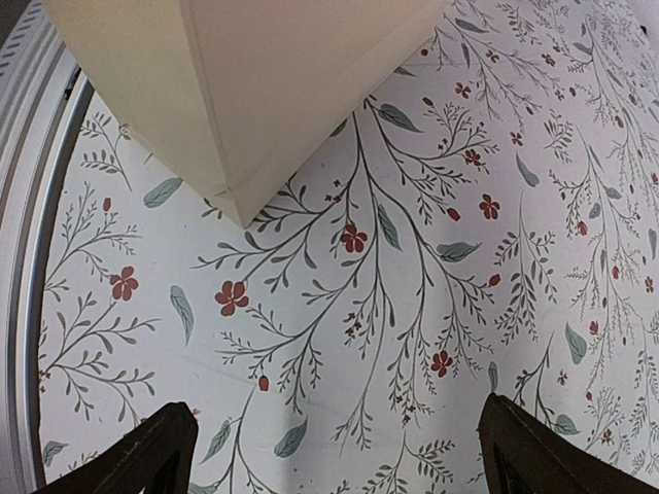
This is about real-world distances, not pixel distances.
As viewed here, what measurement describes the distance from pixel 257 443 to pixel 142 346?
0.08 meters

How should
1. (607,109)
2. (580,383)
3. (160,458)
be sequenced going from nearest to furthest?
(160,458) < (580,383) < (607,109)

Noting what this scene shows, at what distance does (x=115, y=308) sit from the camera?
16.7cm

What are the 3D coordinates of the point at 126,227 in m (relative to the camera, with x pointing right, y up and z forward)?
(-0.117, 0.010, 0.177)

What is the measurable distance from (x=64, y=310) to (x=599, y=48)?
1.896 feet

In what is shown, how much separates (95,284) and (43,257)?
0.145 ft

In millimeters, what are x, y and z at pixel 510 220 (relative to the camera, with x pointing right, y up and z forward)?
(120, 16, 215)

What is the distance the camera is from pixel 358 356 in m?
0.18

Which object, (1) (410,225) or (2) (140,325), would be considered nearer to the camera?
(2) (140,325)

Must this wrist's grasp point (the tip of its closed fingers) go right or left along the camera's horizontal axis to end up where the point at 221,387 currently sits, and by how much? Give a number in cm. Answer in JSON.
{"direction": "left", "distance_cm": 5.9}

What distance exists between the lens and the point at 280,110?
12.2 cm

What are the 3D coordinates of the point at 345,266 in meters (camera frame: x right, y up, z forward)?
(0.008, -0.012, 0.191)

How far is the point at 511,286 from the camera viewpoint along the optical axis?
0.672 ft

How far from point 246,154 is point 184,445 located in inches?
4.00

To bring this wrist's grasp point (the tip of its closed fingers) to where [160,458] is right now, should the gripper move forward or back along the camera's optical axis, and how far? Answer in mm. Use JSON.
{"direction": "back", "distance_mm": 21}

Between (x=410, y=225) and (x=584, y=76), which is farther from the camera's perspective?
(x=584, y=76)

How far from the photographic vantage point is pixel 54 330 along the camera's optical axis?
0.513ft

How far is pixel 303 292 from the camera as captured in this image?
18.5cm

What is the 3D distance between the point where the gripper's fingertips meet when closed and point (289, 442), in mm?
93

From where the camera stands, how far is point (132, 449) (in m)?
0.06

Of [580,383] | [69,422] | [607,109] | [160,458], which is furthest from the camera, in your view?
[607,109]

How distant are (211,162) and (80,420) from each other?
0.17 metres

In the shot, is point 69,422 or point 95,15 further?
point 69,422

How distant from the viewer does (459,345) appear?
19.1cm

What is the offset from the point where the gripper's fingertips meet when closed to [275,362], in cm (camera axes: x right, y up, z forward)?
(-3.0, -0.9, 8.1)

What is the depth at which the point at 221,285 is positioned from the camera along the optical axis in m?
0.18

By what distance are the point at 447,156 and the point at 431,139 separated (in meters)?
0.01
